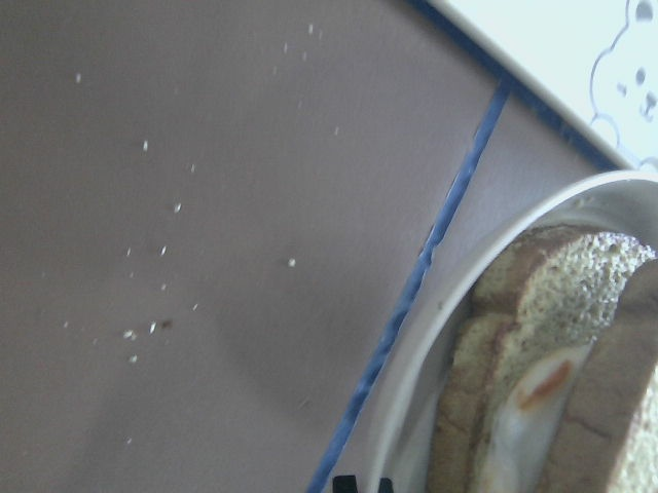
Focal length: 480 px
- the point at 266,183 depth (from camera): 23.7 cm.
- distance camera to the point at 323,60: 24.1 cm.
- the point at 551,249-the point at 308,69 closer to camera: The point at 551,249.
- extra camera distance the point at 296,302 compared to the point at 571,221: 7.0 cm.
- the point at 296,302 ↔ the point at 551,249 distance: 13.1 cm.
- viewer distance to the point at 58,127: 19.9 cm.
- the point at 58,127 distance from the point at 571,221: 20.9 cm.
